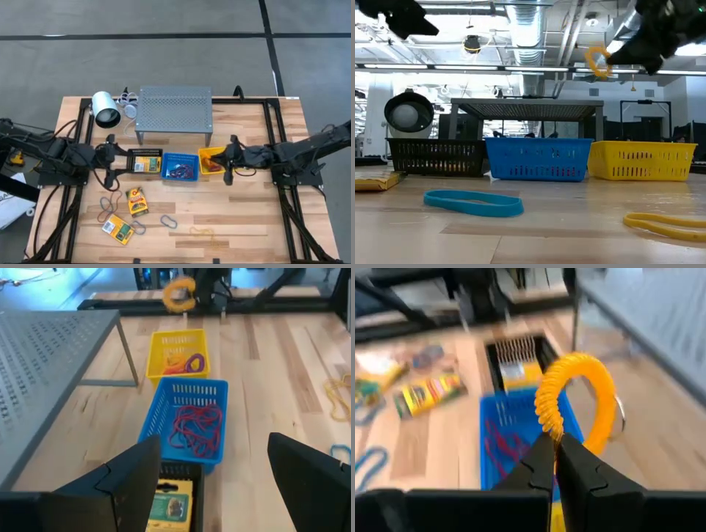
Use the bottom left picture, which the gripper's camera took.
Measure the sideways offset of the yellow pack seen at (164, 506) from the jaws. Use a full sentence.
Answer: The off-center distance of the yellow pack seen at (164, 506) from the gripper centerline is 5.1 centimeters to the left.
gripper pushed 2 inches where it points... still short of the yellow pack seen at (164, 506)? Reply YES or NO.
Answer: YES.
